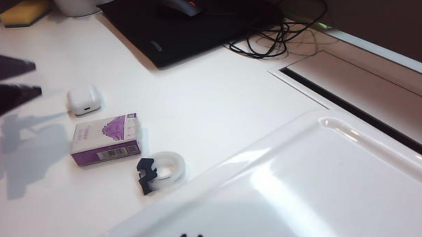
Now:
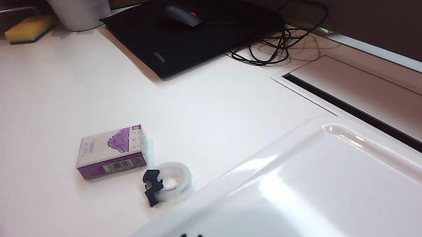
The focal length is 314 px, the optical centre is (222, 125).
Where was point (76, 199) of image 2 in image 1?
[69, 185]
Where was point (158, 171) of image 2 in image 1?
[152, 160]
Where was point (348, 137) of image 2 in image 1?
[343, 131]
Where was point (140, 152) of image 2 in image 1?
[135, 141]
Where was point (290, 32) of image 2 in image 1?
[289, 26]
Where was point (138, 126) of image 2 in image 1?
[134, 114]
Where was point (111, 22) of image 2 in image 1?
[108, 8]
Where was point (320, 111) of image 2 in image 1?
[315, 106]
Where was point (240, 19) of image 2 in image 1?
[239, 10]
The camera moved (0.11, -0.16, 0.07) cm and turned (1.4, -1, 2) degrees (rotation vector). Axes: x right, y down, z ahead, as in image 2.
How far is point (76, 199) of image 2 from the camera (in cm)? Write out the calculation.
In image 1: (69, 185)
Lens distortion: small
Corrected for the turn = (69, 185) rotated by (-1.4, 1, -2) degrees = (77, 198)
Parallax in x = 77 - 76 = 1 px, too small to triangulate
Depth by eye: about 35.3 cm
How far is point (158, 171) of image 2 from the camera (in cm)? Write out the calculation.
In image 1: (152, 160)
Lens distortion: small
Corrected for the turn = (152, 160) rotated by (-1.4, 1, -2) degrees = (159, 170)
Parallax in x = 159 - 158 = 1 px, too small to triangulate
Depth by eye: about 34.5 cm
